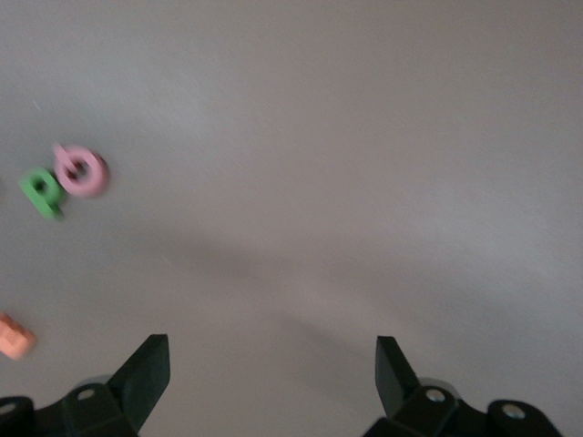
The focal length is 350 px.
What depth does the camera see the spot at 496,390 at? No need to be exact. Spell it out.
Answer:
Twenty-six centimetres.
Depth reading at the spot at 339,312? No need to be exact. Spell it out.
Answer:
Twenty-six centimetres.
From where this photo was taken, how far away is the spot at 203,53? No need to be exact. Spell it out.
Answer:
Twenty-five centimetres.
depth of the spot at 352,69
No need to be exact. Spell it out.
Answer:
Twenty-five centimetres.
